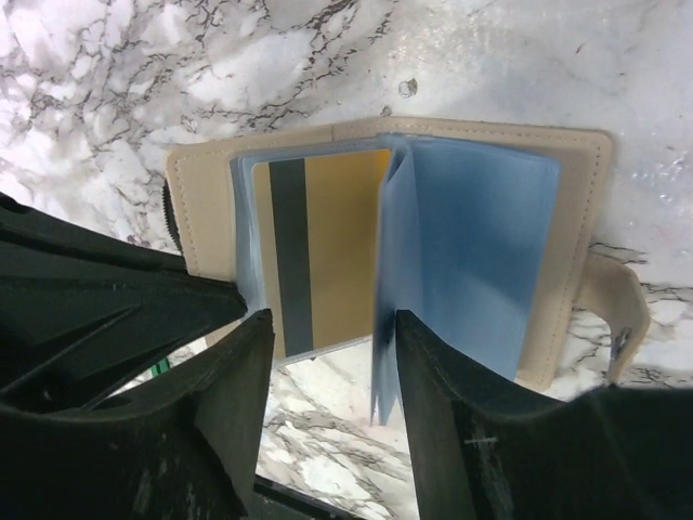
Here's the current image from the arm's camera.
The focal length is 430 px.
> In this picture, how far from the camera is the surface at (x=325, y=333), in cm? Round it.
17 cm
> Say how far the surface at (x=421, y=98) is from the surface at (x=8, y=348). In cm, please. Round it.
17 cm
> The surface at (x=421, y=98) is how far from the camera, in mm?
155 mm
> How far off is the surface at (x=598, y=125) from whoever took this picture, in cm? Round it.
13 cm
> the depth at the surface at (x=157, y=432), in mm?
60 mm
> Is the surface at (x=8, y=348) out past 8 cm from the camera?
yes
